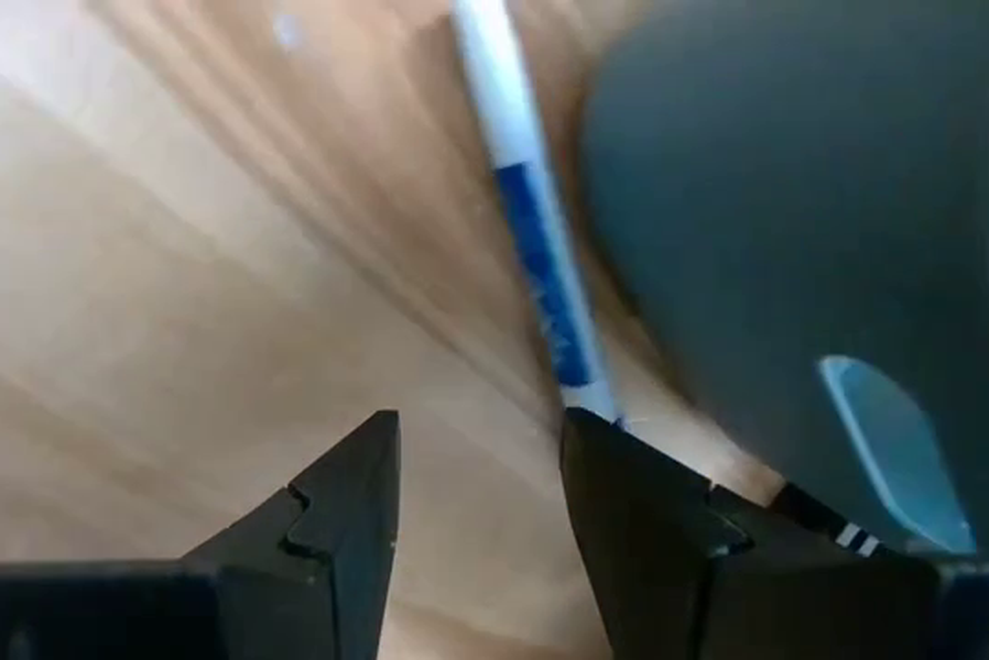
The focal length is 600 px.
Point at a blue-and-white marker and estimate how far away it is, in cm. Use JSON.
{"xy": [489, 52], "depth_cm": 11.6}
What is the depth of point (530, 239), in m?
0.131
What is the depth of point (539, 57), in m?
0.125
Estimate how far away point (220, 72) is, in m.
0.101
